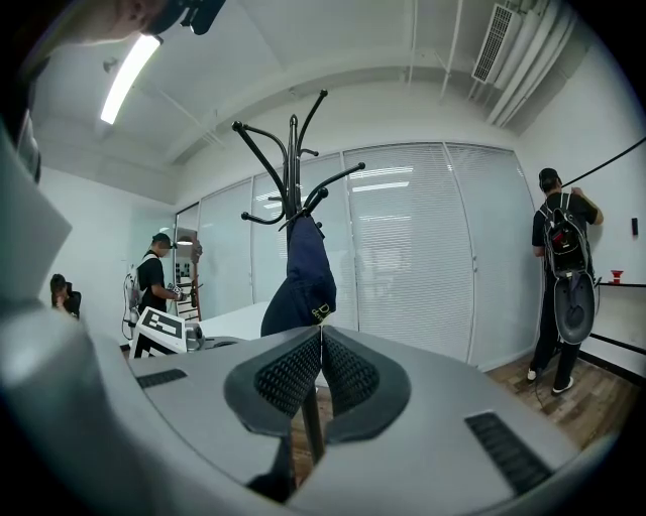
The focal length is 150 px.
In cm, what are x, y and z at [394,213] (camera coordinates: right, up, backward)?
(63.3, 37.5, -127.4)

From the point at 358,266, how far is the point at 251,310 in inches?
40.53

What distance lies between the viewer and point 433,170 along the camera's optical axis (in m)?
1.158

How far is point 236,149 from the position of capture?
1.855m

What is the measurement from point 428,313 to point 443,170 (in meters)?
1.350

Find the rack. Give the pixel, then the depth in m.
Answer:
(293, 161), 0.381 m

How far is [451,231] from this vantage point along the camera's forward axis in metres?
1.114

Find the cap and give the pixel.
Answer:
(302,272)

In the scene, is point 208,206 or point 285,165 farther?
point 208,206

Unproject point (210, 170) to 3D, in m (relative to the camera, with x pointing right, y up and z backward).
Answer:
(-1.884, 1.403, -2.007)

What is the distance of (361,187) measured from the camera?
1361mm

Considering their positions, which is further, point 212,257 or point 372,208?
point 212,257

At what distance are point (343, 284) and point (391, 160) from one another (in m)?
1.290

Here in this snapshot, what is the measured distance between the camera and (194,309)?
172.1 centimetres

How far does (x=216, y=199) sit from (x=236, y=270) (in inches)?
45.35

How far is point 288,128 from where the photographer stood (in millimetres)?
1613

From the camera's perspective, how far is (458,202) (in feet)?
3.577

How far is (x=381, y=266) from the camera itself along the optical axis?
1300 millimetres

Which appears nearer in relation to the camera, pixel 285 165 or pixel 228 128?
pixel 285 165
